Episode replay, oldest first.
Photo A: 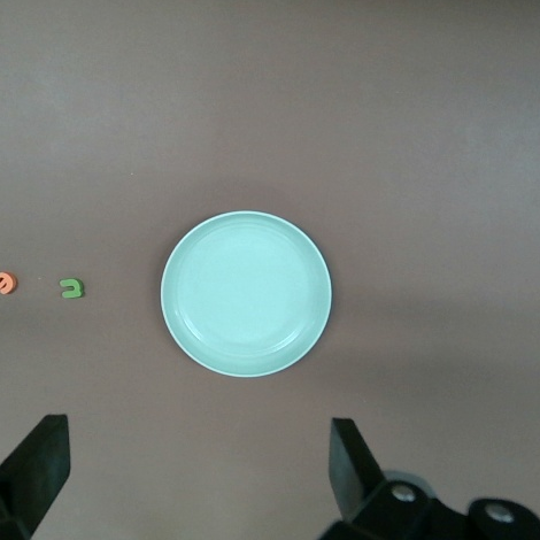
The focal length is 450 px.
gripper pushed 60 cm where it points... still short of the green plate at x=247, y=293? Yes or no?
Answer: No
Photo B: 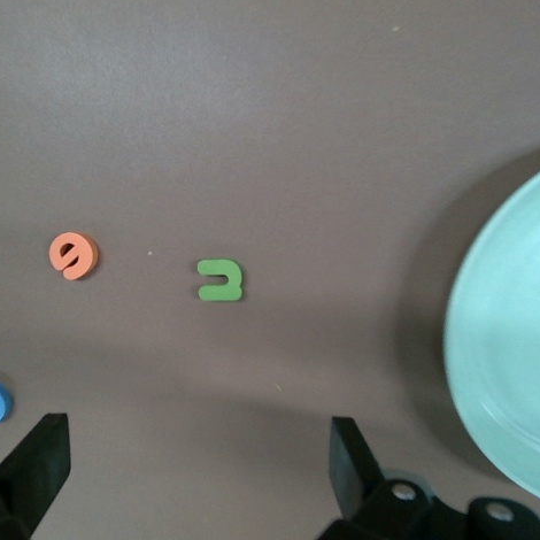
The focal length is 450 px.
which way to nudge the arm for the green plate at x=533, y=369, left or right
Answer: Right
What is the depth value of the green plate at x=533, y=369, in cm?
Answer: 23.9 cm
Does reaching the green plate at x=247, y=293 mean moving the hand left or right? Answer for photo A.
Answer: Right
